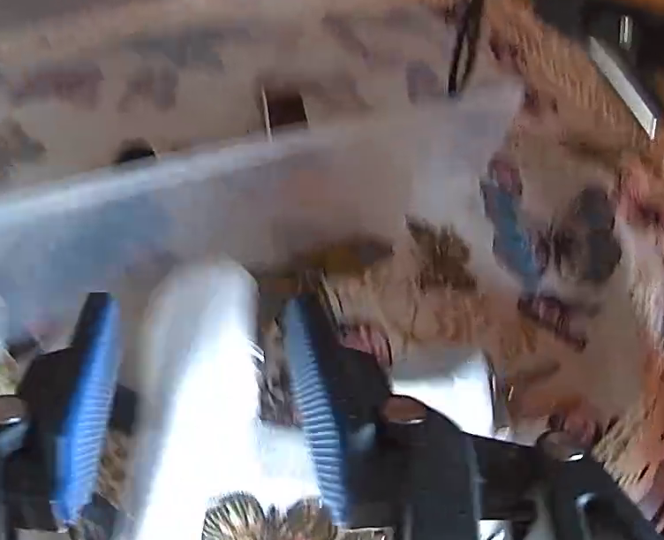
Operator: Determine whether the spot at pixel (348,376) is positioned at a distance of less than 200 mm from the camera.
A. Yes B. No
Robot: A
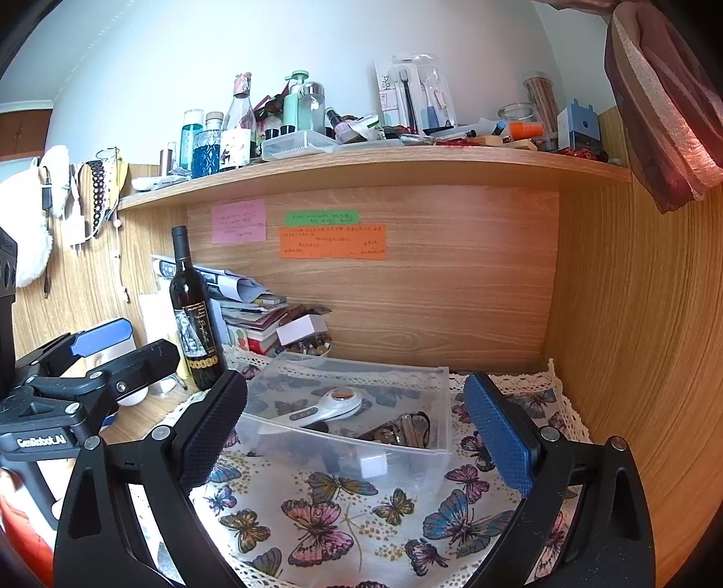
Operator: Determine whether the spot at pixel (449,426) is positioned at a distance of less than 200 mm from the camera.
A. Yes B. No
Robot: B
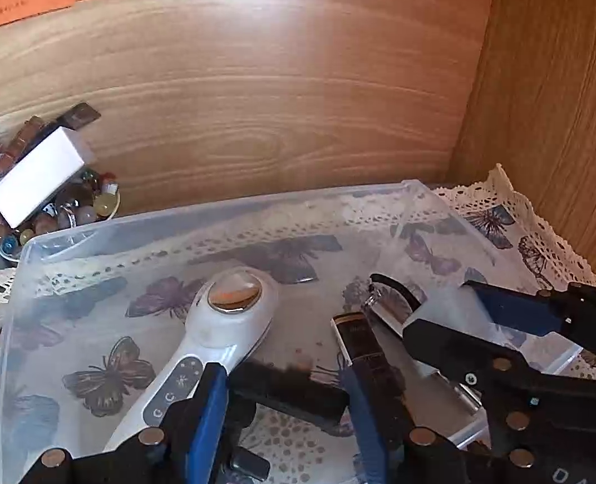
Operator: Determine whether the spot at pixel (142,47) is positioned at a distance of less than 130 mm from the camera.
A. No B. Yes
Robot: A
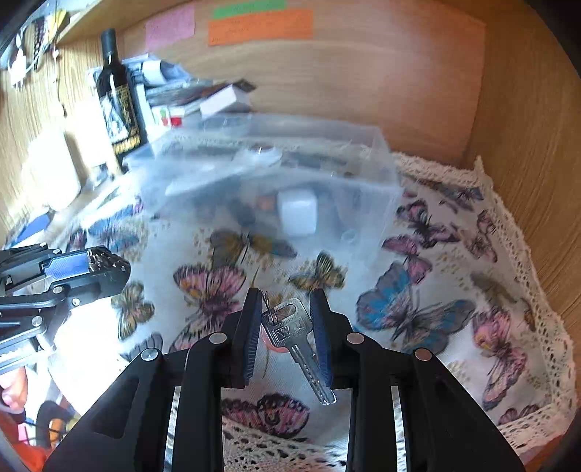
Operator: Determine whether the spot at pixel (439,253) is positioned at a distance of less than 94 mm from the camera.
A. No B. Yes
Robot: A
